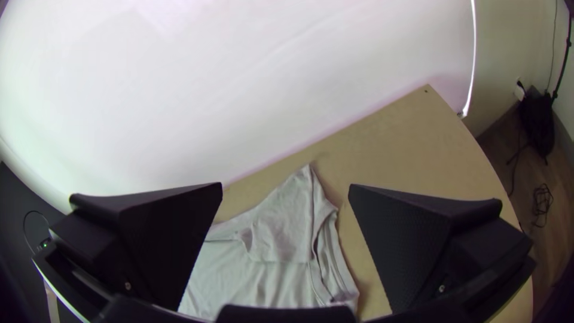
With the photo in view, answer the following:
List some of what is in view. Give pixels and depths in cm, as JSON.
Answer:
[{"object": "folded sleeve", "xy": [287, 222], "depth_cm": 41.2}]

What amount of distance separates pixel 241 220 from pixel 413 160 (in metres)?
0.418

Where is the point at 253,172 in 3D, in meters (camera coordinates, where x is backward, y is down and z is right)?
(-0.550, 0.098, -0.088)

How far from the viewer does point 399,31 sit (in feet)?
1.125

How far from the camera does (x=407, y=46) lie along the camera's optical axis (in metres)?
0.368

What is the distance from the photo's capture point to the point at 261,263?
1.244ft

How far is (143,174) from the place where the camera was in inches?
21.53

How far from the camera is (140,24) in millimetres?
251

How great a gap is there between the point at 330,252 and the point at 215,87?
1.262 ft

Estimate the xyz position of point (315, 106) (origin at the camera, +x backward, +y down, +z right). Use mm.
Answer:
(-452, -66, 65)

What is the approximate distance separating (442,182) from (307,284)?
0.310 meters

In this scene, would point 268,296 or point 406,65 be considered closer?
point 268,296

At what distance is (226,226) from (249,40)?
44.8 centimetres

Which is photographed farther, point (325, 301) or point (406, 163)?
point (406, 163)

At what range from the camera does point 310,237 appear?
0.367 m

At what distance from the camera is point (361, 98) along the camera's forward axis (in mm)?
449

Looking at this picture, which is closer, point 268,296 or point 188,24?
point 188,24

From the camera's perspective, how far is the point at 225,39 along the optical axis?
1.041 feet
